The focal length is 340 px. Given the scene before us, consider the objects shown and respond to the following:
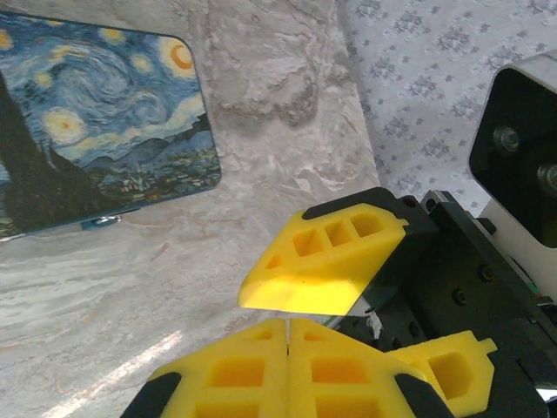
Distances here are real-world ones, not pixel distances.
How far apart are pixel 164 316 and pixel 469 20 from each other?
0.629 metres

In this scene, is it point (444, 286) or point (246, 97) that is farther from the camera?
point (246, 97)

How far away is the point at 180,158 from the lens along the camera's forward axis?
271 millimetres

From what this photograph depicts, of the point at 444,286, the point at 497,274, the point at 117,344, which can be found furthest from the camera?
the point at 117,344

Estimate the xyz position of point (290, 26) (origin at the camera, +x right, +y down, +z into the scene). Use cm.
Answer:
(1.1, -27.6, 51.3)

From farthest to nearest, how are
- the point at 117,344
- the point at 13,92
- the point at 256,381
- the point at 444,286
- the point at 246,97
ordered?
1. the point at 246,97
2. the point at 117,344
3. the point at 13,92
4. the point at 444,286
5. the point at 256,381

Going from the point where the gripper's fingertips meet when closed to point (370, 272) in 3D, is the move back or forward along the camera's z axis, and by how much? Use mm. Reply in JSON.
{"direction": "forward", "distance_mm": 44}

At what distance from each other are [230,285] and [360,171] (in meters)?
0.346

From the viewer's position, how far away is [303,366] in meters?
0.066

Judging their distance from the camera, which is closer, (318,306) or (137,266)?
(318,306)

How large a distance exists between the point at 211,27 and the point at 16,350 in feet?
1.215

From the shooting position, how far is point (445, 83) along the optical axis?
1.972 feet

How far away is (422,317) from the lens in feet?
0.478

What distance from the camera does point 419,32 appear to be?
60.4cm

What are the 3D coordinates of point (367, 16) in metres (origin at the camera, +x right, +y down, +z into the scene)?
(0.163, -0.371, 0.650)

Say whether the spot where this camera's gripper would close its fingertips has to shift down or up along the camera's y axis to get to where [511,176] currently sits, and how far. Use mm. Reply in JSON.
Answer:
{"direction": "up", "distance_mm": 46}

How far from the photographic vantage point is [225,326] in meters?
0.375

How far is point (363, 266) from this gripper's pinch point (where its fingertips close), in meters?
0.050

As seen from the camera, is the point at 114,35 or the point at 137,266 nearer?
the point at 114,35

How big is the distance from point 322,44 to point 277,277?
0.550 m

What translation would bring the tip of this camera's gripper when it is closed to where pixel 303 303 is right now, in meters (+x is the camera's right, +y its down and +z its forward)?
(0.007, 0.003, 0.044)

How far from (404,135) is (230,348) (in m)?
0.674

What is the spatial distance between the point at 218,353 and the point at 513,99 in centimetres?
11.0

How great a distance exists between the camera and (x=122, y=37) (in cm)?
24.5

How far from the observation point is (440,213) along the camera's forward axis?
13.8 centimetres

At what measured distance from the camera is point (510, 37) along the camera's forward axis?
52.6cm

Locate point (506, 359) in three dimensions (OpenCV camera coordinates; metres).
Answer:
(0.063, 0.042, 0.094)
